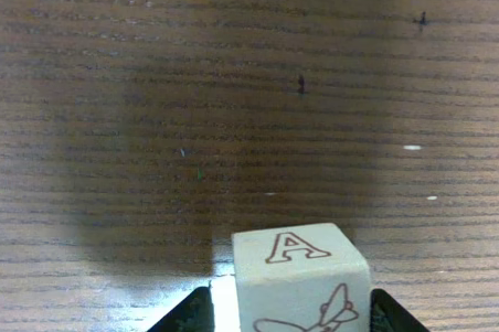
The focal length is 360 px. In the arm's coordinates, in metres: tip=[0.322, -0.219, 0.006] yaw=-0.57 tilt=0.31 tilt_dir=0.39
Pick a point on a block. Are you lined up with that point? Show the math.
Block: at (303, 272)
Spot straight below the gripper: (285, 307)
Error right in the image ≈ 0.001 m
Error up in the image ≈ 0.016 m
Image right, in the arm's axes = (cos(yaw), sin(yaw)) = (cos(-0.57), sin(-0.57)) = (0.842, -0.540)
Image up, in the arm's axes = (-sin(yaw), cos(yaw)) = (0.540, 0.842)
Move = error right · image right + error up · image up = 0.001 · (0.842, -0.540) + 0.016 · (0.540, 0.842) = (0.009, 0.013) m
Target = tip + move = (0.322, -0.219) + (0.009, 0.013) = (0.331, -0.206) m
Length of the move = √(0.009² + 0.013²) = 0.016 m
Lined up (within 0.02 m)? 0.016 < 0.02, so yes
